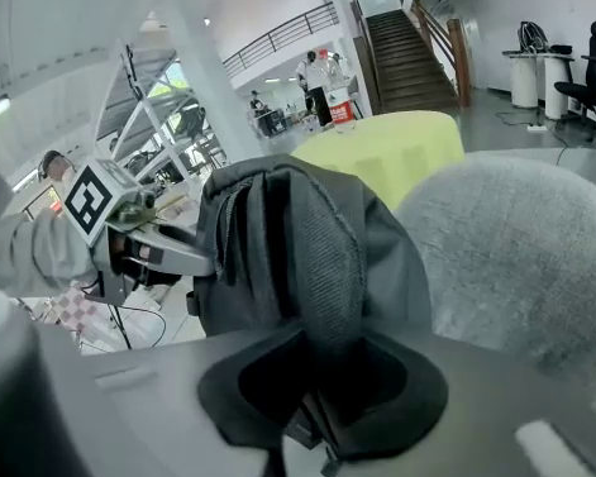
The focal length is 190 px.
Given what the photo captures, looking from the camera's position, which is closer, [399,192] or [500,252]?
[500,252]

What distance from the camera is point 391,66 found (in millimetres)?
2573

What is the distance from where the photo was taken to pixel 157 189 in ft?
8.41

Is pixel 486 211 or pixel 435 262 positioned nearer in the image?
pixel 486 211

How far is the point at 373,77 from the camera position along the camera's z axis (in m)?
2.18

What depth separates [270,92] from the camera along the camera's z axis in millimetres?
7006

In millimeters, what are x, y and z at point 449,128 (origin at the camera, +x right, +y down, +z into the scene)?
(412, -302, 371)

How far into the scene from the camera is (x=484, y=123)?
121.9cm

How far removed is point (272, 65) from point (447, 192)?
824.0 centimetres

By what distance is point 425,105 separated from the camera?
212.1 centimetres

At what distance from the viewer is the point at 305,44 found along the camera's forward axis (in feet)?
14.82

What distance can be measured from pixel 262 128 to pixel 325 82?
6.38 meters

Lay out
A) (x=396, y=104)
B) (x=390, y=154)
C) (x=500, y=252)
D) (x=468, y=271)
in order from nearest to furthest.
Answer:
(x=500, y=252) → (x=468, y=271) → (x=390, y=154) → (x=396, y=104)

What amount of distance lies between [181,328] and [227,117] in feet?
5.62

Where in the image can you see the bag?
(291, 246)

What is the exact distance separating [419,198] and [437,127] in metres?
0.41

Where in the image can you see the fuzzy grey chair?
[523,256]

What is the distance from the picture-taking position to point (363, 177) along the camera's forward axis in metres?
0.42

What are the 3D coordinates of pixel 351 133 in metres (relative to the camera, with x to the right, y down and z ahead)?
(0.192, -0.395, 0.629)
